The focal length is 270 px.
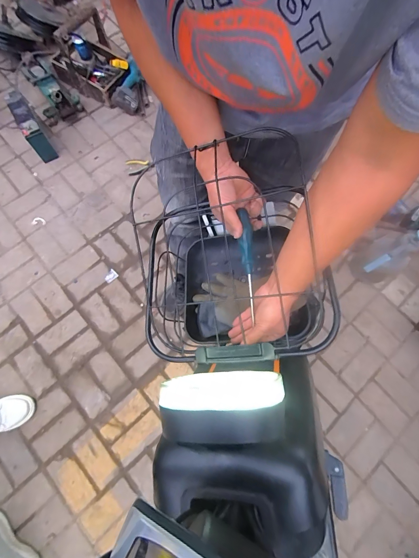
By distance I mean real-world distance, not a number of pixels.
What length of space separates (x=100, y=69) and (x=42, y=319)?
4.038 feet

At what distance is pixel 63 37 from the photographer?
1148 mm

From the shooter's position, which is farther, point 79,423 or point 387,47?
point 79,423

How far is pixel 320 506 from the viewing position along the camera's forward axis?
285 millimetres

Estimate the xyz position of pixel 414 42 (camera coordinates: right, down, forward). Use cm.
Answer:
(13.9, -16.1, 18.5)

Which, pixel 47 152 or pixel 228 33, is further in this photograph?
pixel 47 152

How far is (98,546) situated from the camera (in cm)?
85.8

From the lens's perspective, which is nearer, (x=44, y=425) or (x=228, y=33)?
(x=228, y=33)

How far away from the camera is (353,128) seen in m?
0.28

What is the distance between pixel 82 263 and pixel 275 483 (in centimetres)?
108.3

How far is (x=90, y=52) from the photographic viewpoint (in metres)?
1.32

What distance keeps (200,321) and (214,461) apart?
30.1 centimetres

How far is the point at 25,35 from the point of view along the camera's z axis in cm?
136.7

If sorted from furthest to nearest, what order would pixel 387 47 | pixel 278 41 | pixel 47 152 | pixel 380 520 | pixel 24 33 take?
pixel 24 33, pixel 47 152, pixel 380 520, pixel 278 41, pixel 387 47

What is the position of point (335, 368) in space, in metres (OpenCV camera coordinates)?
(0.484, 0.346, 1.047)

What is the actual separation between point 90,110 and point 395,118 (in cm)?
153.8

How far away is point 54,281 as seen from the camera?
1.10m

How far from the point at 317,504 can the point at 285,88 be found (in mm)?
435

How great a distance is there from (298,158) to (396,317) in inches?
36.74

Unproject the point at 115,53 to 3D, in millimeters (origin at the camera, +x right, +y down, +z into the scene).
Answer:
(-452, -1083, 1306)

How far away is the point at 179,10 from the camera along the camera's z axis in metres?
0.26

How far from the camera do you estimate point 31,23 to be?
1386 mm

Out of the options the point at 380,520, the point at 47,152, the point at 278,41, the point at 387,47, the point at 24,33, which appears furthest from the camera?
the point at 24,33
